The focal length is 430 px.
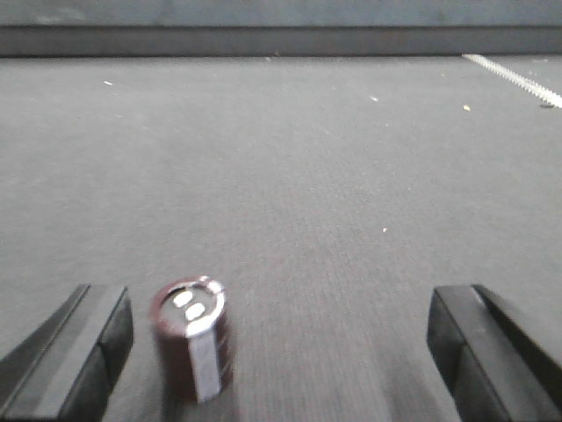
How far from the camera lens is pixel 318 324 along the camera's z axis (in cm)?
20.6

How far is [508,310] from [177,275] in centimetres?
17.0

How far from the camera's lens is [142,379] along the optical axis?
17.8 cm

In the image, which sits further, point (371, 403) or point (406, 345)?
point (406, 345)

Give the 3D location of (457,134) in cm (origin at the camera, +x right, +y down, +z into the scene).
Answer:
(16.4, -5.7, 39.9)

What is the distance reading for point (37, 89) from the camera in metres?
0.432

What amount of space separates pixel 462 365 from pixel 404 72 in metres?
0.508

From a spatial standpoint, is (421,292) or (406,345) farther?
(421,292)

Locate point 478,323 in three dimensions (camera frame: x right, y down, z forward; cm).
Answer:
(4.4, 2.8, 9.6)

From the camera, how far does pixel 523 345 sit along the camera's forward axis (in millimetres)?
84

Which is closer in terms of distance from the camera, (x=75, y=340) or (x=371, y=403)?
(x=75, y=340)

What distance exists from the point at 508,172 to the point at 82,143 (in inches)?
13.28

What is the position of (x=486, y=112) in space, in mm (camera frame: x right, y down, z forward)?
(215, -88, 452)

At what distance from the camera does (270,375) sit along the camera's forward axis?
0.599ft

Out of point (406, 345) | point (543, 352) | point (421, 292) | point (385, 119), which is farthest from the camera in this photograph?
point (385, 119)

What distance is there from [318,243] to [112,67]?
0.361 metres

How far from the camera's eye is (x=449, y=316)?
100 millimetres

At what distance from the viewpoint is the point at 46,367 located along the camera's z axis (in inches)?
3.21

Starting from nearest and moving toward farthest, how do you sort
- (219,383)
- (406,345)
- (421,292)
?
(219,383)
(406,345)
(421,292)

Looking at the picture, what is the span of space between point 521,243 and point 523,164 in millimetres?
116

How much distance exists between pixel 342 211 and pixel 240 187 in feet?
0.240

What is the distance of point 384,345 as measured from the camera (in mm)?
199

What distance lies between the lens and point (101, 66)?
0.493 m
